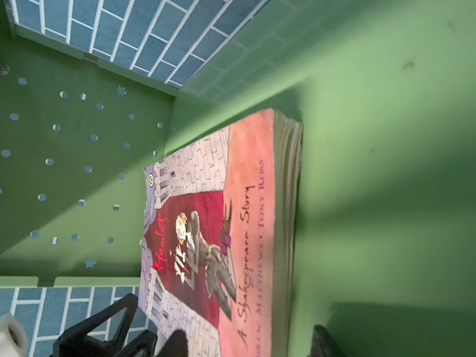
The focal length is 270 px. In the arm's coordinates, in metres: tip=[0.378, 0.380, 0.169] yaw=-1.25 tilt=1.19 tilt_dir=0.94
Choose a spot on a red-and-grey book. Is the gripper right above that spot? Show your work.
Red-and-grey book: pixel (228, 228)
Going straight down, the gripper lands at: (279, 338)
Error right in the image ≈ -0.031 m
Error up in the image ≈ 0.047 m
Image right, in the arm's axes = (cos(yaw), sin(yaw)) = (cos(-1.25), sin(-1.25)) = (0.315, -0.949)
Image up, in the arm's axes = (-sin(yaw), cos(yaw)) = (0.949, 0.315)
Move = error right · image right + error up · image up = -0.031 · (0.315, -0.949) + 0.047 · (0.949, 0.315) = (0.035, 0.044) m
Target = tip + move = (0.378, 0.380) + (0.035, 0.044) = (0.413, 0.424) m
Length of the move = √(0.035² + 0.044²) = 0.056 m
Lined up (within 0.02 m)? 0.056 ≥ 0.02, so no
